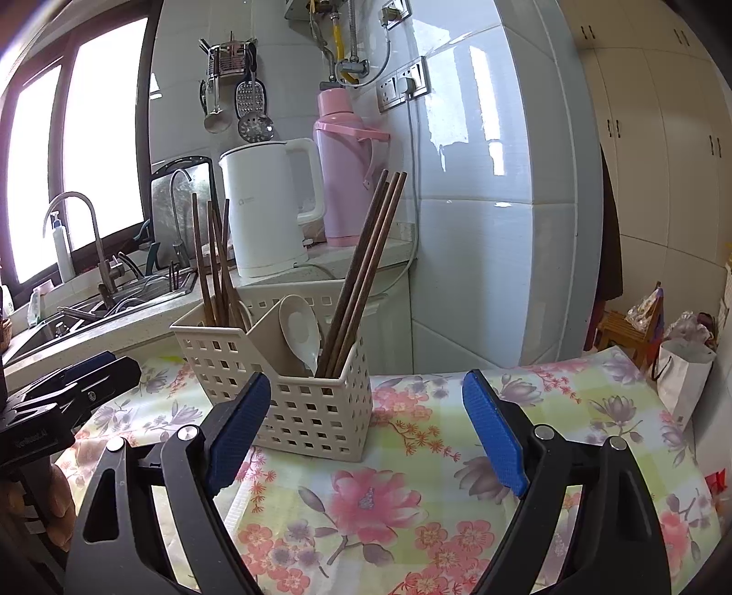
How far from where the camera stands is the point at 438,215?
1.750 ft

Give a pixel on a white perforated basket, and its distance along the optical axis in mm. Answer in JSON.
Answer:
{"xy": [311, 408], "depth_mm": 206}

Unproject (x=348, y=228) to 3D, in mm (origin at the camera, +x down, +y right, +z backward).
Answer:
(-171, -45, -638)

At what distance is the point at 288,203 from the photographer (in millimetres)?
498

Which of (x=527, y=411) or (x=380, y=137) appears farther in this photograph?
(x=380, y=137)

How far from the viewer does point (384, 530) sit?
0.164 meters

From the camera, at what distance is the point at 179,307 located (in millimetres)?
414

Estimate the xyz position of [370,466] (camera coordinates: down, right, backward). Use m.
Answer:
(0.150, 0.003, -0.227)

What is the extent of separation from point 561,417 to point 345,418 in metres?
0.227

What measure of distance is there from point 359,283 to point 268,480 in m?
0.200

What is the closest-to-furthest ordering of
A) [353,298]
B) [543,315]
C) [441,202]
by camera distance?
[353,298], [543,315], [441,202]

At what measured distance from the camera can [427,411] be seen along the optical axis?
0.930ft

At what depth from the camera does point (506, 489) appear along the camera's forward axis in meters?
0.177

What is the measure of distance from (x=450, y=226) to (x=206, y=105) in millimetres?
854

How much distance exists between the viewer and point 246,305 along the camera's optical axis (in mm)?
265

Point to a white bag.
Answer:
[682, 375]

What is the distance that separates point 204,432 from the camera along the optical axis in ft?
0.238

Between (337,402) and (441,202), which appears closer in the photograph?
(337,402)

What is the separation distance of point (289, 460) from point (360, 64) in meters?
0.825

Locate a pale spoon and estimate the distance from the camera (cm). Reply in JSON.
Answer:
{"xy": [300, 327], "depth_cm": 25.3}
